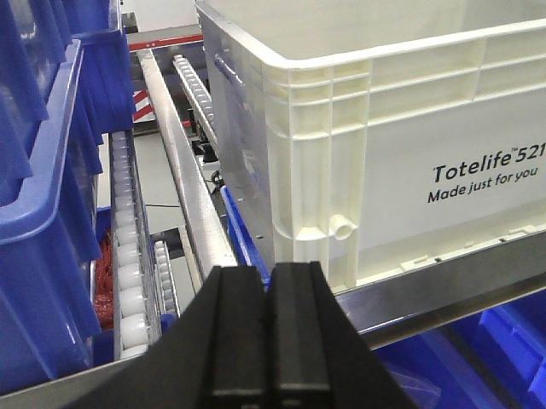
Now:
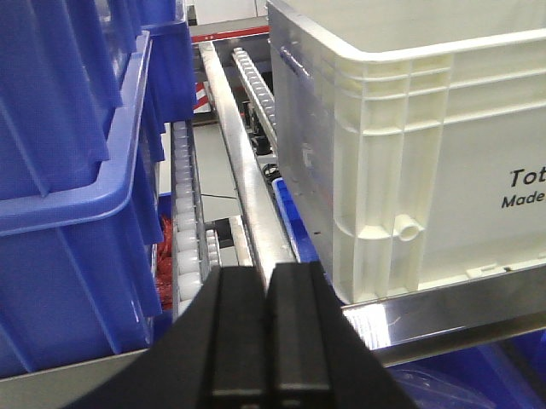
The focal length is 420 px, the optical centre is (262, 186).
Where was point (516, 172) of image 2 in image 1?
[438, 168]
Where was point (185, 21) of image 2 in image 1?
[119, 29]
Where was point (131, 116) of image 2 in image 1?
[58, 129]
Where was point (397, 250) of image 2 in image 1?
[334, 249]
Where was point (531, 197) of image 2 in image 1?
[453, 191]
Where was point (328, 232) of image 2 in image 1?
[270, 236]
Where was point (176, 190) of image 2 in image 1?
[115, 203]
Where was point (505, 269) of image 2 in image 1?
[436, 260]
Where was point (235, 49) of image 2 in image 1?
[176, 57]
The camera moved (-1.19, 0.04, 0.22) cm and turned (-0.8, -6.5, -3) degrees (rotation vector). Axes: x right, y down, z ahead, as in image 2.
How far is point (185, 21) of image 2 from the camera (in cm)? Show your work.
Same point in image 1: (119, 29)
Lens distortion: small
Without the rotation = (119, 29) rotated by (0.8, 6.5, 3) degrees = (178, 21)
Disparity in x = 178 - 185 = -7 px, too small to triangulate
Estimated depth ≈ 65.7 cm
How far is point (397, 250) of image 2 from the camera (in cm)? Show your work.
Same point in image 1: (334, 249)
Lens distortion: small
Without the rotation = (334, 249) rotated by (0.8, 6.5, 3) degrees = (381, 250)
Disparity in x = 381 - 397 = -16 px
Pixels from centre = 381 - 262 = 119 px
Depth = (focal length × move right - pixels from centre × move ahead) / disparity = (420 × (-1.19) - 119 × 0.22) / (-16) = (-499.8 - 26.18) / (-16) = -525.98 / (-16) = 32.9 cm
